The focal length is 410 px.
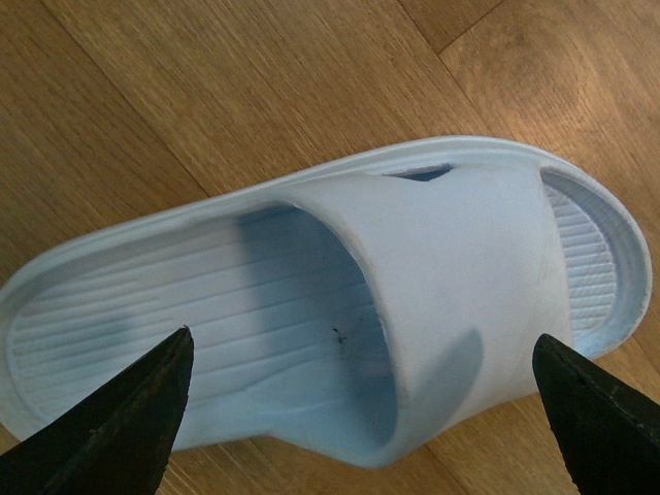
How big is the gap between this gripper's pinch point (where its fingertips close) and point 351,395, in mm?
57

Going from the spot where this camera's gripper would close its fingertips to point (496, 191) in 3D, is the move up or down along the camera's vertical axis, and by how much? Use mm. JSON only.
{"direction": "up", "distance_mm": 41}

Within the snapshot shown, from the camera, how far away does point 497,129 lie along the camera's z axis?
6.67 inches

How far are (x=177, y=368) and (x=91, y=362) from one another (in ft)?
0.276

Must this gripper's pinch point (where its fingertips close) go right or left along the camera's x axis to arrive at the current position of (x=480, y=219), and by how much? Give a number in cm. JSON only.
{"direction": "right", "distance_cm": 3.4}

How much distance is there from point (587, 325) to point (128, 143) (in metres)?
0.198

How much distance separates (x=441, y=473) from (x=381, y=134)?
0.496 ft

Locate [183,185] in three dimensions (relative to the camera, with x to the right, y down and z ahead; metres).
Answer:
(-0.057, -0.026, 0.158)

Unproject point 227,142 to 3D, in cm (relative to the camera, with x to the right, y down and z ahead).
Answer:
(-4.0, -4.3, 16.1)

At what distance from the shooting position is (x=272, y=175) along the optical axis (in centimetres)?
16.2

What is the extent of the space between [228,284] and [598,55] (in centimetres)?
17.8

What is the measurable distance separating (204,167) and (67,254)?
58 millimetres

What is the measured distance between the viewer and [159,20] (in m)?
0.155

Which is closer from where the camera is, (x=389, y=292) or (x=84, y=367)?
(x=389, y=292)

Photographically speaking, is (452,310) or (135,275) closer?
(452,310)

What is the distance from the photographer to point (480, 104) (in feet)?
0.552

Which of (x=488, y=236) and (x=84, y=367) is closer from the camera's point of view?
(x=488, y=236)

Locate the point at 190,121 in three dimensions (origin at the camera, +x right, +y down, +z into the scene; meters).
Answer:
(-0.055, -0.051, 0.159)

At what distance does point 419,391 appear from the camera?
0.099m

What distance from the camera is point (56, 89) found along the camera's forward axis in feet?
0.507

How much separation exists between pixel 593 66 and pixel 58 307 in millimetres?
233

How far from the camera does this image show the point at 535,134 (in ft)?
0.561

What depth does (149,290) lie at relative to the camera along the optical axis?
151mm

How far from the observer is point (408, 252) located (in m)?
0.102

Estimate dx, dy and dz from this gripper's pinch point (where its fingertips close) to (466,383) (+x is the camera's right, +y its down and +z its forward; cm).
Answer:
(2.8, 1.2, 0.7)
